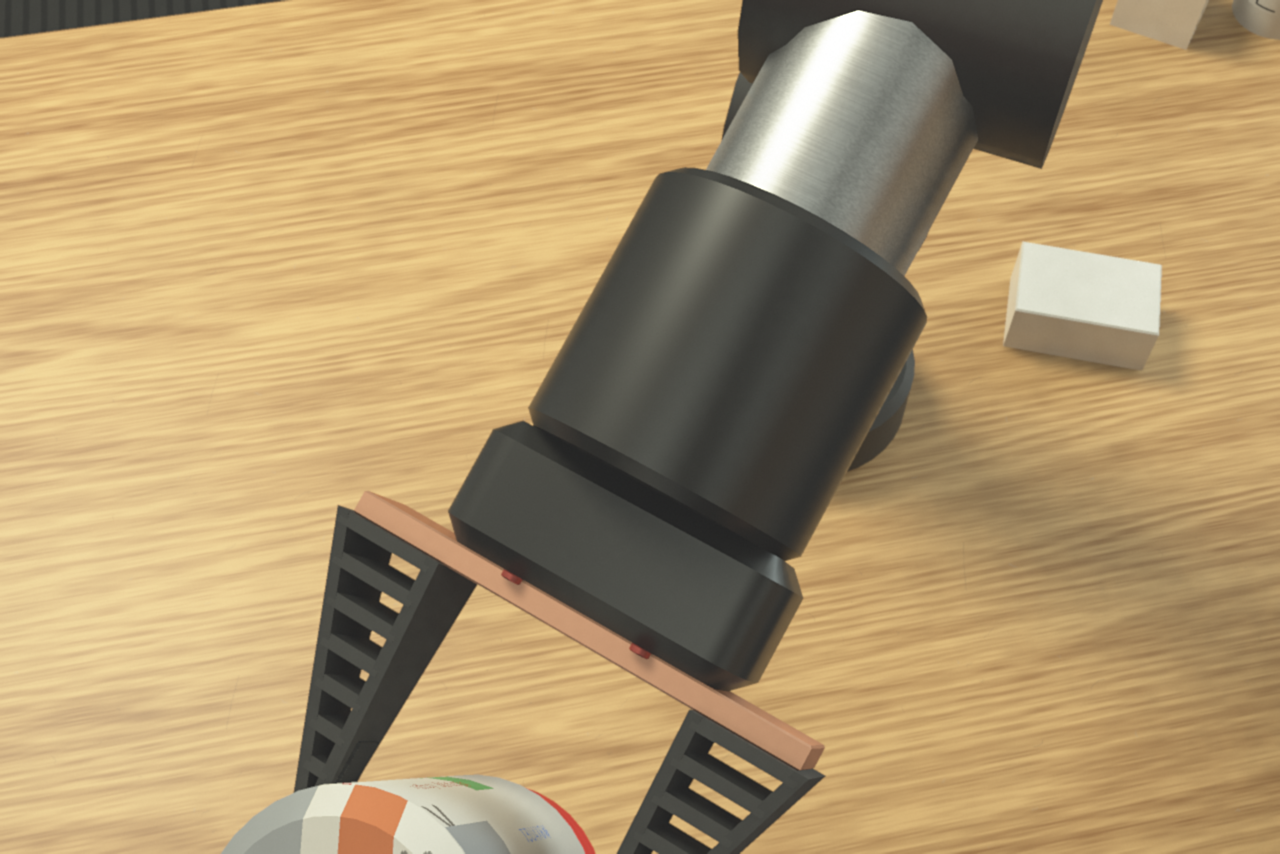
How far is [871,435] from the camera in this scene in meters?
0.64

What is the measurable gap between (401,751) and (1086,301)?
35.5 cm

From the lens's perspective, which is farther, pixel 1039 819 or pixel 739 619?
pixel 1039 819

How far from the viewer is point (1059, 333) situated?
2.244 feet

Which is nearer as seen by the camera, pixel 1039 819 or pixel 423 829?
pixel 423 829

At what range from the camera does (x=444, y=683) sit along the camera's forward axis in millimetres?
606

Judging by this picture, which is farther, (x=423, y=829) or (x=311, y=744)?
(x=311, y=744)

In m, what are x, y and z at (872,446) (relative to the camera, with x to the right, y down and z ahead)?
(0.099, 0.008, 0.650)

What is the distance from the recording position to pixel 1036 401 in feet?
2.24

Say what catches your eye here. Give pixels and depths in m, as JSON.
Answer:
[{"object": "box", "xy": [1083, 306], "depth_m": 0.678}]

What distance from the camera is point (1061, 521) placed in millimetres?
649

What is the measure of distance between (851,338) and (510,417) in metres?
0.37

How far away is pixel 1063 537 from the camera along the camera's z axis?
0.65 meters

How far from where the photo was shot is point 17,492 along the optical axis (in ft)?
2.14

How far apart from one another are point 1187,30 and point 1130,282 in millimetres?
196

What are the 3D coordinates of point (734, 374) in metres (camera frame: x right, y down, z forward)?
(0.020, -0.011, 0.316)

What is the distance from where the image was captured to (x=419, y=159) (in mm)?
763

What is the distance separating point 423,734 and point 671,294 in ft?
1.06
